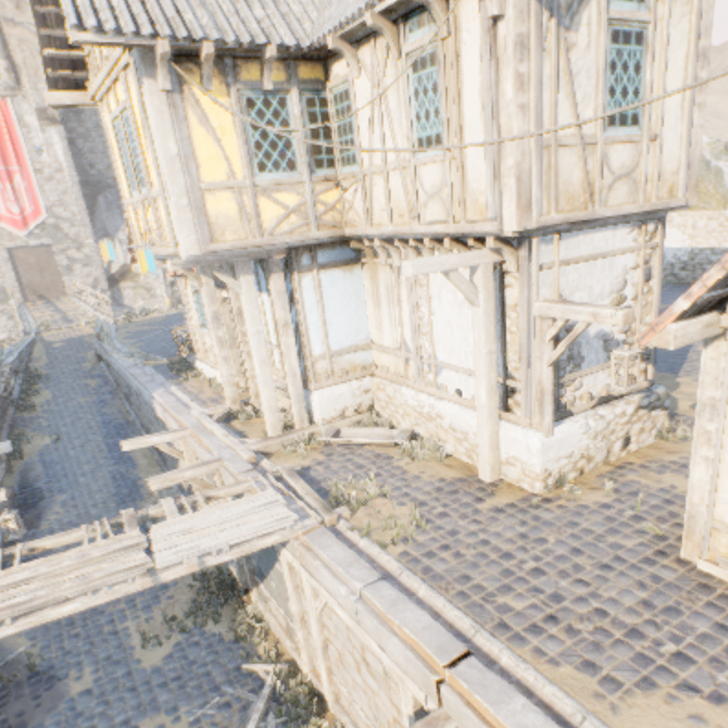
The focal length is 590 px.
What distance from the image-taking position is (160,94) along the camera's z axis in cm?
999

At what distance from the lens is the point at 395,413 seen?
1247 centimetres

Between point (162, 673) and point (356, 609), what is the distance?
5951mm

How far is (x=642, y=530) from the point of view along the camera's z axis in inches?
300

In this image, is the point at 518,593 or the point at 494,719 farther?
the point at 518,593

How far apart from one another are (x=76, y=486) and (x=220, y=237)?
12.1 m

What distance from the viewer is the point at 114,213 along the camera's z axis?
51644mm

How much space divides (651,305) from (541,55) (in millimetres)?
4541

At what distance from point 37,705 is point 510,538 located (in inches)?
362

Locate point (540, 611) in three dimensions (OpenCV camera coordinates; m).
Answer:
(2.04, 2.86, 6.32)

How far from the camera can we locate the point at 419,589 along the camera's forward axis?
6.96 metres

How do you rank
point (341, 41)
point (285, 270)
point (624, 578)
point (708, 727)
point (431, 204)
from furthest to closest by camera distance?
1. point (285, 270)
2. point (341, 41)
3. point (431, 204)
4. point (624, 578)
5. point (708, 727)

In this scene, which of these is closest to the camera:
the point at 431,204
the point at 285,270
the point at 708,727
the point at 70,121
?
the point at 708,727

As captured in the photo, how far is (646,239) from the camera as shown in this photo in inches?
380

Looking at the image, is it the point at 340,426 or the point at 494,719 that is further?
the point at 340,426

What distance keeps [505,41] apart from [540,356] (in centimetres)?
398

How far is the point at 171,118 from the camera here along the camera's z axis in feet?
33.2

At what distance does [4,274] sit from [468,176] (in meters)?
47.5

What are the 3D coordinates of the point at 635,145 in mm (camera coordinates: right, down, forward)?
(3985, -3121, 8854)

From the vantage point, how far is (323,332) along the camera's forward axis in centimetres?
1254

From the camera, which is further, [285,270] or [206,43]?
[285,270]

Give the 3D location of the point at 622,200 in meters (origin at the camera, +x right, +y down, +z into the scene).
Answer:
(3.87, -2.37, 8.92)

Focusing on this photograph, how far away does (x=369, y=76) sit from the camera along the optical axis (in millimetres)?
10004
